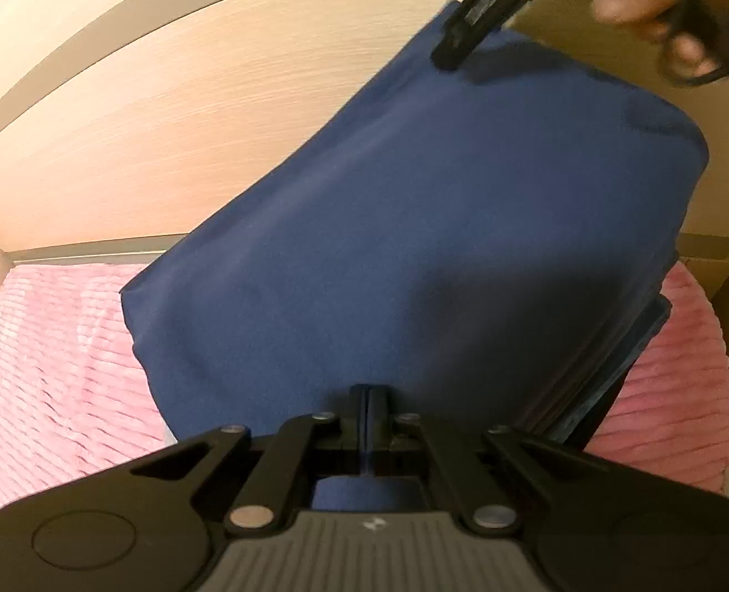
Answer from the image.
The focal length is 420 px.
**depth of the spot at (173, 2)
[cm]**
26.5 centimetres

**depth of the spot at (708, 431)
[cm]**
26.8 centimetres

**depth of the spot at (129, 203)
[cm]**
52.1 centimetres

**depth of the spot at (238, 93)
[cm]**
34.3 centimetres

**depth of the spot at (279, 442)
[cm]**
9.2 centimetres

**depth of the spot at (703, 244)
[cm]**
35.7 centimetres

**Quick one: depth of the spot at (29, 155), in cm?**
45.7 centimetres

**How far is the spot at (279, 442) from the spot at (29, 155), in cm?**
66.6 centimetres

